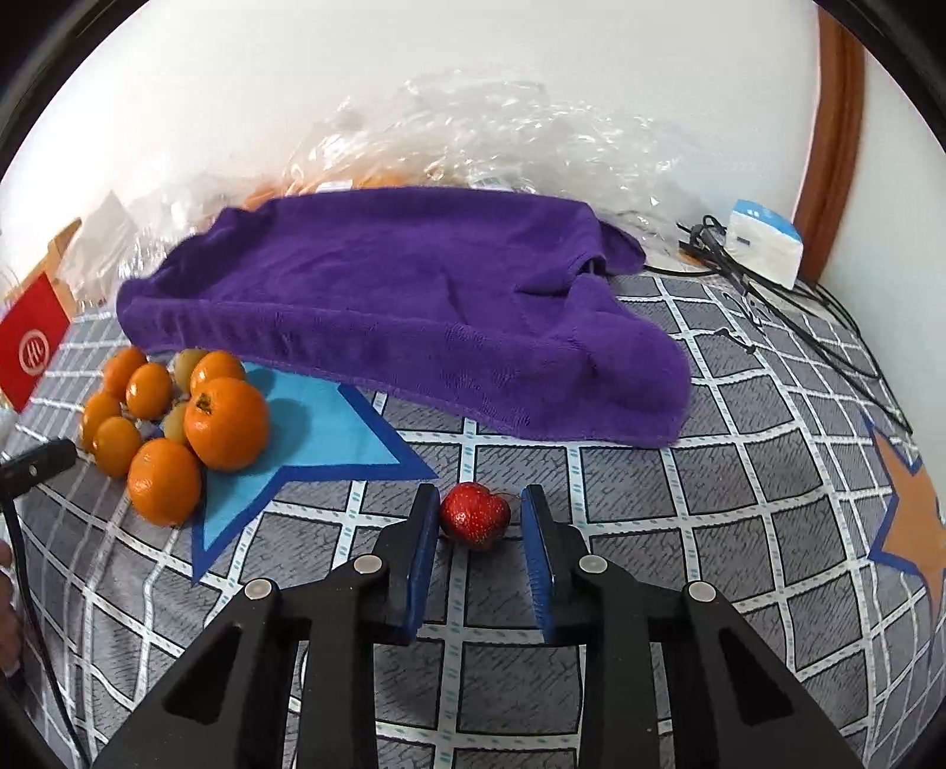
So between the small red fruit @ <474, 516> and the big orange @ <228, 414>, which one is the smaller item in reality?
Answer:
The small red fruit
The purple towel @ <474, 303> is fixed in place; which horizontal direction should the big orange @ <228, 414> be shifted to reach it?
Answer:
Right
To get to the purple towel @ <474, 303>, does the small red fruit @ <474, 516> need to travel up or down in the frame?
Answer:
Up
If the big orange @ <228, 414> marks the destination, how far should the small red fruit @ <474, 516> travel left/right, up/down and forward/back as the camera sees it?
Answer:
Left by 9.9 cm, up by 3.0 cm and forward by 1.3 cm
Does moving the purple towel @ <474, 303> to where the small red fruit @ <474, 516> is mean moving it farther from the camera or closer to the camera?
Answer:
Closer
